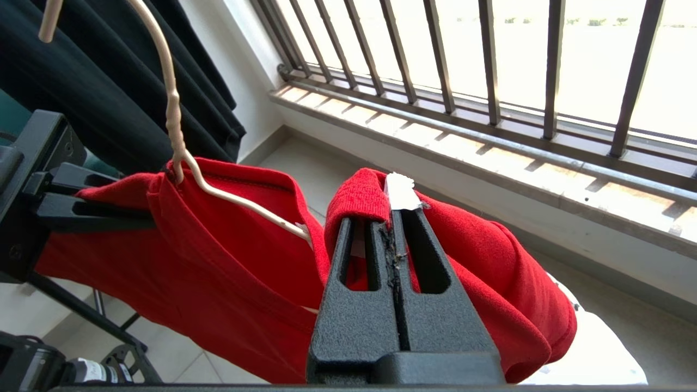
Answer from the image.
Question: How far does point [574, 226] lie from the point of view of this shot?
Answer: 77.5 centimeters

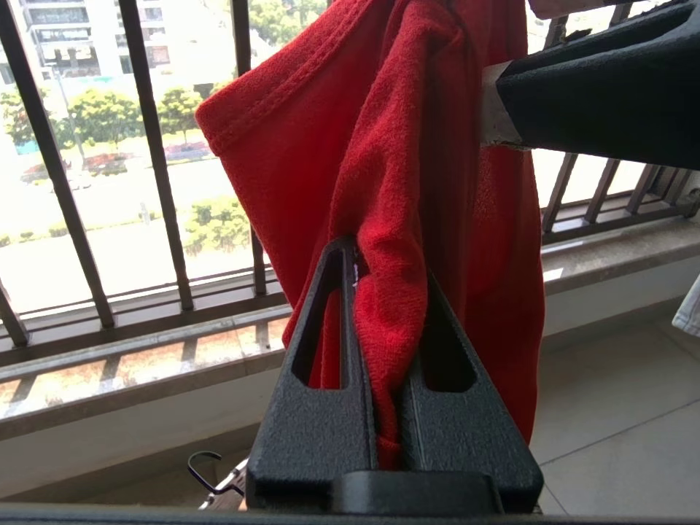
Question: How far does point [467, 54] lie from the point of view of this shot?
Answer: 10.7 centimeters

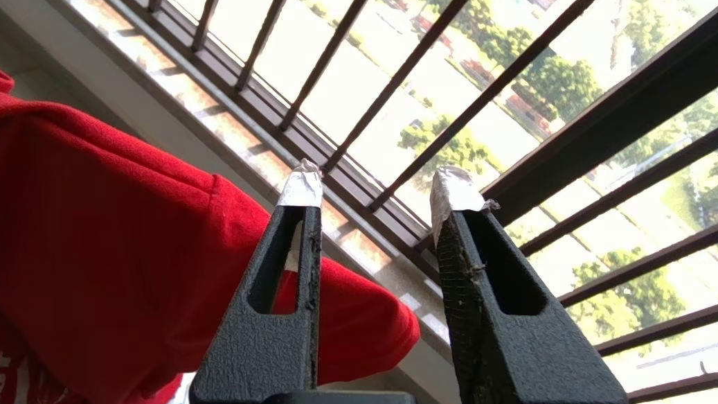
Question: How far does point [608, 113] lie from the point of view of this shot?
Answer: 66.4 centimeters

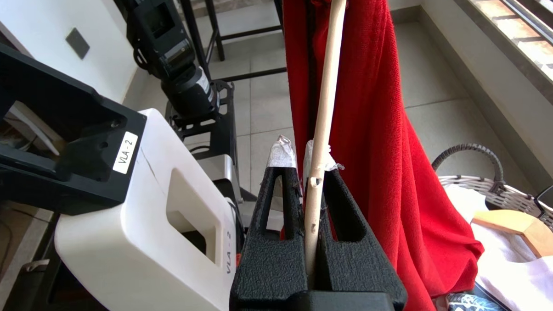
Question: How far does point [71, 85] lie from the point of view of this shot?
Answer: 22.7 centimeters

